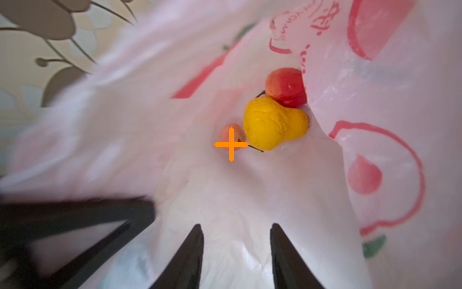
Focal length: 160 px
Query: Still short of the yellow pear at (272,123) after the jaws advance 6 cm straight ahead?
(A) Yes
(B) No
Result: A
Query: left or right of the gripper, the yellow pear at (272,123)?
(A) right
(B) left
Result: A
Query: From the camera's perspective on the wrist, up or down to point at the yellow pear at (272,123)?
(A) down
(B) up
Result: B
